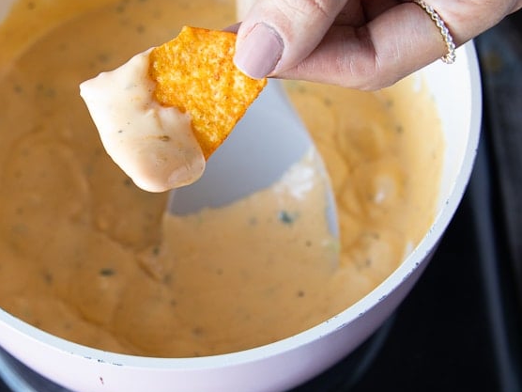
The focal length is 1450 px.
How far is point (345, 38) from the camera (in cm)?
37.2
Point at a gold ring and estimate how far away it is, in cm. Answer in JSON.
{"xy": [441, 30], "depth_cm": 37.1}
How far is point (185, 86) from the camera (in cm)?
38.3
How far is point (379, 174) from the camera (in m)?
0.465
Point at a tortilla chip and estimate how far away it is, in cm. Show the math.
Location: (204, 83)
Edge pixels: (177, 35), (230, 132)
Span in the image = √((230 - 177)² + (132 - 35)²) = 111 px
Physical span ≈ 2.9 cm
Depth = focal length × physical span / span in the image = 1450 × 2.9 / 111 = 37.9 cm
